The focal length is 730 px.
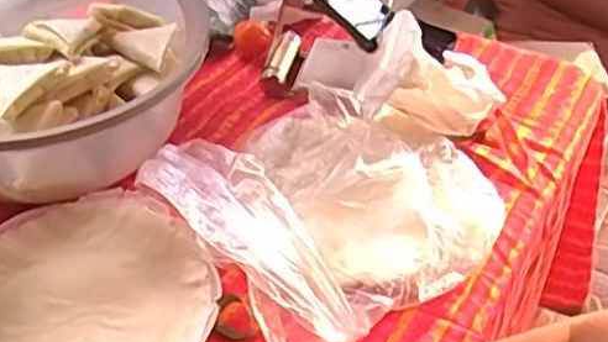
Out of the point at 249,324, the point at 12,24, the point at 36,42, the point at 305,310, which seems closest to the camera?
the point at 305,310

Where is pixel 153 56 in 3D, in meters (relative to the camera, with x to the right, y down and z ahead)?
(-0.135, -0.104, 0.654)

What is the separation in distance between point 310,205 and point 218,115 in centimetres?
18.3

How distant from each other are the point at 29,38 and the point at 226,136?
0.203 meters

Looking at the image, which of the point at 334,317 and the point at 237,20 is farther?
the point at 237,20

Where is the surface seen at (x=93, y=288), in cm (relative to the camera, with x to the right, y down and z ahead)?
(-16.4, 9.1, 57.1)

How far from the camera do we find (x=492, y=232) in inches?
23.43

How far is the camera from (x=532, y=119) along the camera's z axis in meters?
0.724

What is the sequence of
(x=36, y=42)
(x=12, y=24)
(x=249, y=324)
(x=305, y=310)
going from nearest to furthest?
(x=305, y=310), (x=249, y=324), (x=36, y=42), (x=12, y=24)

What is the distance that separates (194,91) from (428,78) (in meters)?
0.254

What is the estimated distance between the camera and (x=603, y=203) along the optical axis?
1846 mm

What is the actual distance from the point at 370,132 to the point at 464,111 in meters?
0.104

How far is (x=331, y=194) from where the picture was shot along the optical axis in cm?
59.4

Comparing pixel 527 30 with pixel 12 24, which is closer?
pixel 12 24

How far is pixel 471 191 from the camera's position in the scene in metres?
0.610

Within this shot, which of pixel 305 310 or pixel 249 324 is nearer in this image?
pixel 305 310

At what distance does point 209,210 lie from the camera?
533 mm

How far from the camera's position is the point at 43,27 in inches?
25.20

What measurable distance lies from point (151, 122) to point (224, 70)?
0.494 ft

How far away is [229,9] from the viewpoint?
83.0 cm

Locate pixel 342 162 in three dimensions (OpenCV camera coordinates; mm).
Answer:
(33, -8, 628)

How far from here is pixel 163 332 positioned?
53.6 cm

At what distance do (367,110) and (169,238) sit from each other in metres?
0.216
